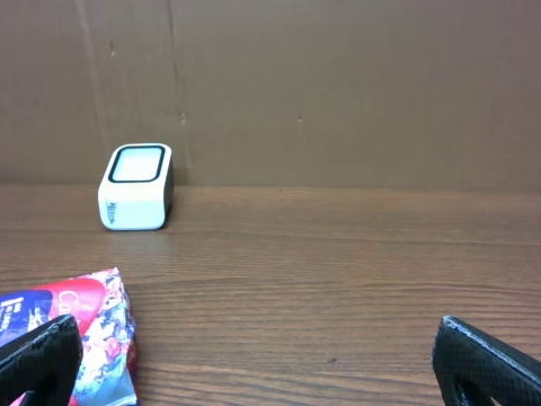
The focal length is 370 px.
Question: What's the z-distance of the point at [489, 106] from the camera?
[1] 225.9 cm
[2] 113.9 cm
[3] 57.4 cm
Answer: [3] 57.4 cm

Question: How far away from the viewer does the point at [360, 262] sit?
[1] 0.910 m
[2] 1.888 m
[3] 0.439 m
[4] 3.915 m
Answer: [3] 0.439 m

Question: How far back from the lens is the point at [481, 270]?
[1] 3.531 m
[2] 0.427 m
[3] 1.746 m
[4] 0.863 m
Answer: [2] 0.427 m

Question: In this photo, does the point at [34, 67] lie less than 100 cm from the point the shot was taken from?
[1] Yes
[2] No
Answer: [1] Yes

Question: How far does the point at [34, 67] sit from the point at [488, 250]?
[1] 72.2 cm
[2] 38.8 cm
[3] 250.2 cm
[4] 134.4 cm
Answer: [1] 72.2 cm

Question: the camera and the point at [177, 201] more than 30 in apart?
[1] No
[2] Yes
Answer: [1] No

